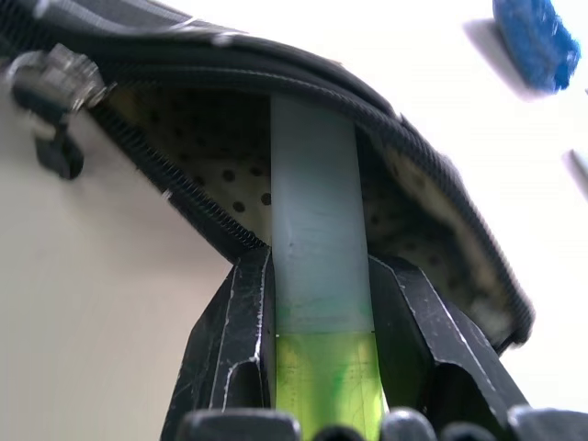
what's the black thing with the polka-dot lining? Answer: It's an open zippered pouch, like a pencil case.
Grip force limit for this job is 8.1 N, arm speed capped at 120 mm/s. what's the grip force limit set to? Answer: 8.1 N
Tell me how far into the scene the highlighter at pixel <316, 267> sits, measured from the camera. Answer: Approx. 8.6 cm
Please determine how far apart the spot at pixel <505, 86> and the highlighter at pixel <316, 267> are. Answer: Approx. 30.1 cm
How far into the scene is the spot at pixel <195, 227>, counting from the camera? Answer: Approx. 9.7 cm
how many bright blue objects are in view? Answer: Just one
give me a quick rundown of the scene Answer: The gripper's black fingers are around a long item, frosted at one end and yellow-green at the other, with the frosted end at the mouth of an open black zippered pouch. The pouch has a pale dotted lining and lies on a white surface. A blue object sits at the top right, with a bit of something grey at the right edge.
